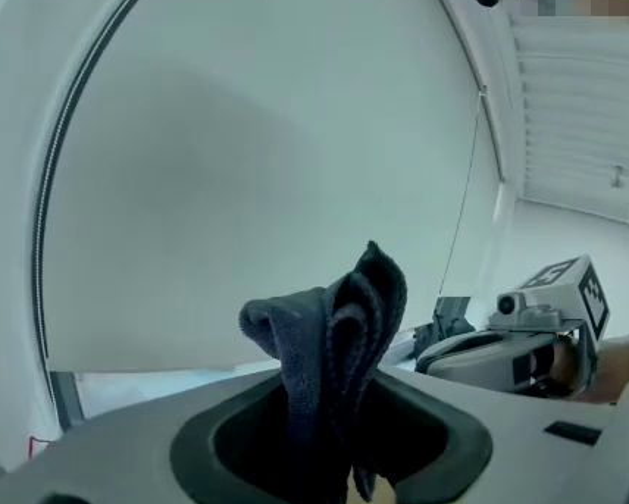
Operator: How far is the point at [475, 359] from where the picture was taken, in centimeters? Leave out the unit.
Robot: 11.9
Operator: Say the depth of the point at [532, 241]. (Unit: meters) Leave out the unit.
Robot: 2.381
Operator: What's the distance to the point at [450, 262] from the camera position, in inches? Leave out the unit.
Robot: 53.1
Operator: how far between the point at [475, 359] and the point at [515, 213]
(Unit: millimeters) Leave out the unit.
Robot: 3893
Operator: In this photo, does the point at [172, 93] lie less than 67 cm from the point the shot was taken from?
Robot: yes
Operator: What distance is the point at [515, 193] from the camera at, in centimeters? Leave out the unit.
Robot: 251.2
